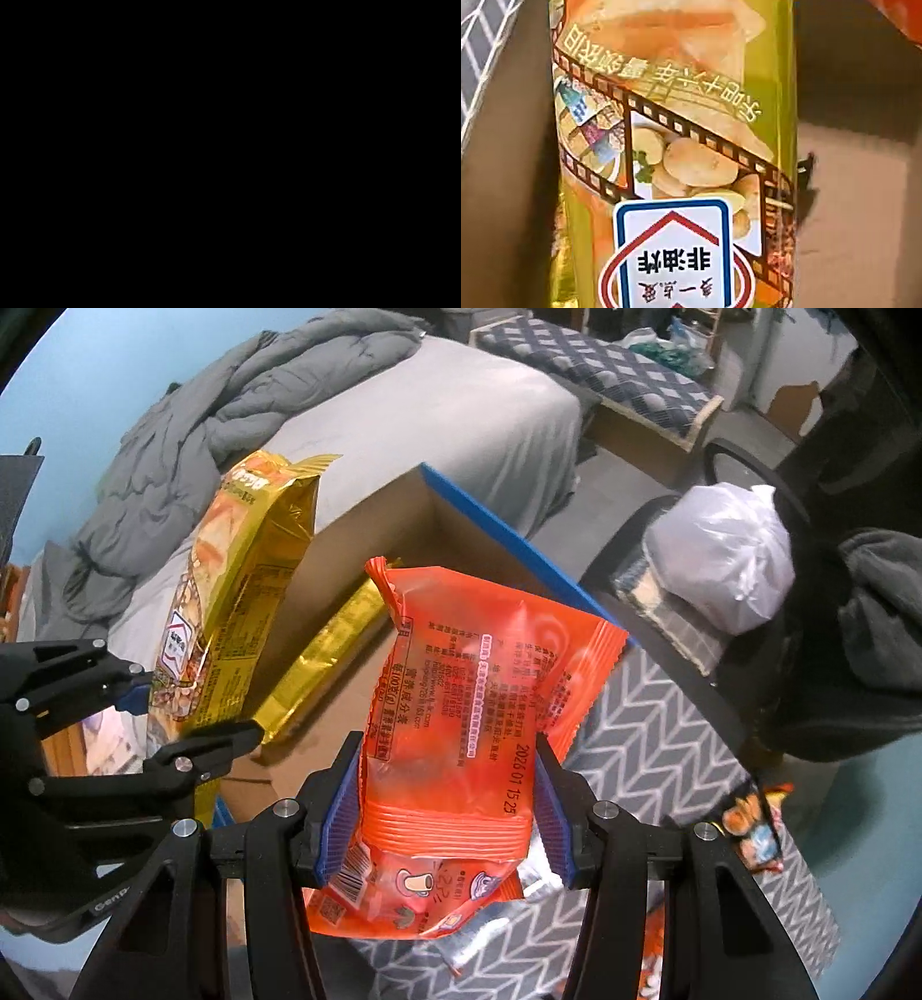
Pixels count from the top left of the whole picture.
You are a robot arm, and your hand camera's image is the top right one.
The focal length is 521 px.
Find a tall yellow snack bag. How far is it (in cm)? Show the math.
Location: (676, 155)
Edges: (575, 274), (793, 265)
Size in pixels = √((793 − 575)² + (274 − 265)²) = 218 px
Actual size ≈ 3.4 cm
Depth = focal length × actual size ÷ size in pixels = 521 × 3.4 ÷ 218 = 8.1 cm
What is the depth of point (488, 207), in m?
0.235
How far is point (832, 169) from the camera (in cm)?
30.6
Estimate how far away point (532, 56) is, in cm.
24.7
